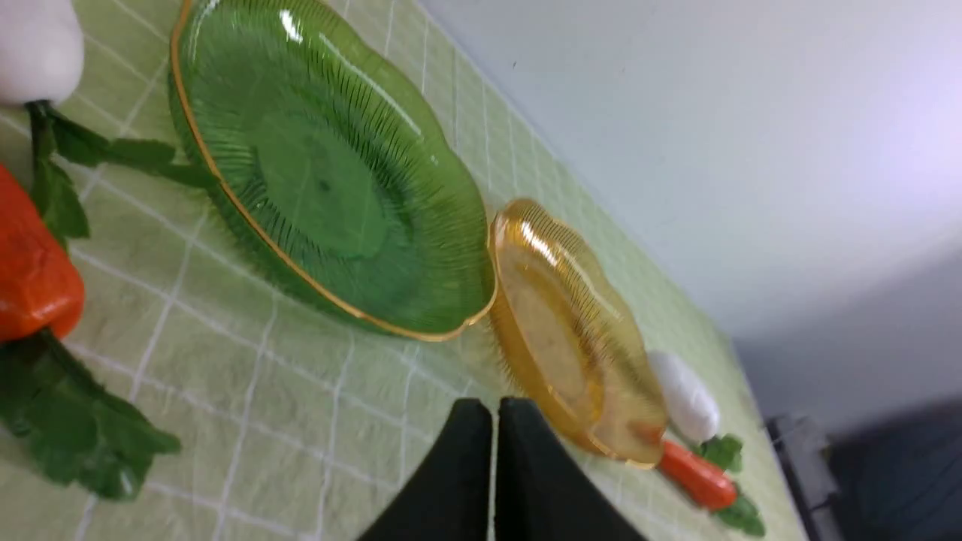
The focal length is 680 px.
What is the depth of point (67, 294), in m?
0.223
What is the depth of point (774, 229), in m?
0.992
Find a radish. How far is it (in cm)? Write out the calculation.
Pixel: (693, 406)
Endpoints: (671, 354), (705, 440)
Apparent size = sqrt((705 - 671)^2 + (440 - 354)^2) = 92 px
Physical size ≈ 10.0 cm
Depth = focal length * physical size / apparent size = 680 * 10.0 / 92 = 73.9 cm
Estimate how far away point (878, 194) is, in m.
0.945
